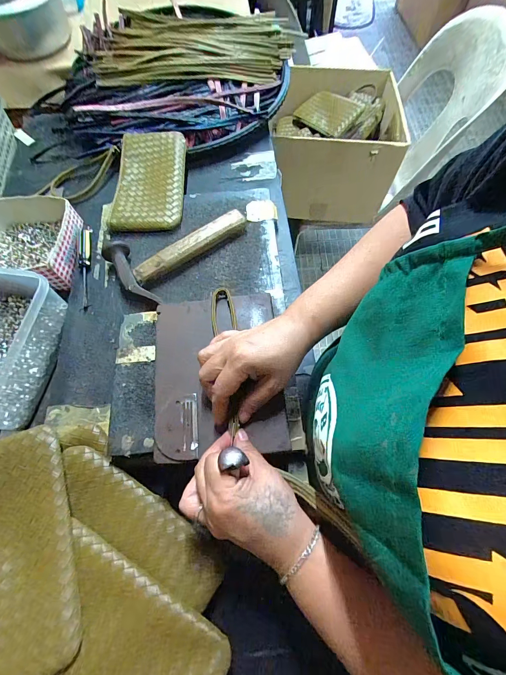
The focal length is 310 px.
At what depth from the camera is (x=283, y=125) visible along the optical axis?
0.952m

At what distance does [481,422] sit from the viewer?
15.5cm

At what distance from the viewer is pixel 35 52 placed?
70.5cm

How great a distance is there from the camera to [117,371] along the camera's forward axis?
0.359 meters

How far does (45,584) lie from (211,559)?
14.7 centimetres

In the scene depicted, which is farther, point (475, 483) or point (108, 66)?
point (108, 66)

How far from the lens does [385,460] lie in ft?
0.505

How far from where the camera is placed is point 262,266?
45.1 centimetres

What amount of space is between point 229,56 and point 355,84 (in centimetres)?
42.7

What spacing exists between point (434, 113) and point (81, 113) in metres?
1.999

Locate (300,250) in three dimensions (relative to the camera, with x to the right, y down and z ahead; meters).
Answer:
(0.208, -0.384, 1.378)

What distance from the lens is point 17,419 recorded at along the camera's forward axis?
38.9 centimetres

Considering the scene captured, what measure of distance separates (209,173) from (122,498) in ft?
1.692

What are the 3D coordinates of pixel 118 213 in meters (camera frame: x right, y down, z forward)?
(-0.206, -0.189, 0.477)

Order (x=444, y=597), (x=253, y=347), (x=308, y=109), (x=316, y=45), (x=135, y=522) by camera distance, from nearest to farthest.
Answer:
(x=444, y=597) < (x=253, y=347) < (x=135, y=522) < (x=308, y=109) < (x=316, y=45)

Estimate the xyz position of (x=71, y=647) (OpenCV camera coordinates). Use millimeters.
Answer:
(-153, 260, 263)

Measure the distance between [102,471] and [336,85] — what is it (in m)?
1.025

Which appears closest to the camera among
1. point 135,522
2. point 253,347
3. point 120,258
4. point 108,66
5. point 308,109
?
point 253,347

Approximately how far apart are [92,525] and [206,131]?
0.631m

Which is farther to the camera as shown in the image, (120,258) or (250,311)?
(120,258)

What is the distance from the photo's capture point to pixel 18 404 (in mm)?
394

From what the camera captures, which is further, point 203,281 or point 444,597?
point 203,281

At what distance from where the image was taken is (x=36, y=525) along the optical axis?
29.4 centimetres
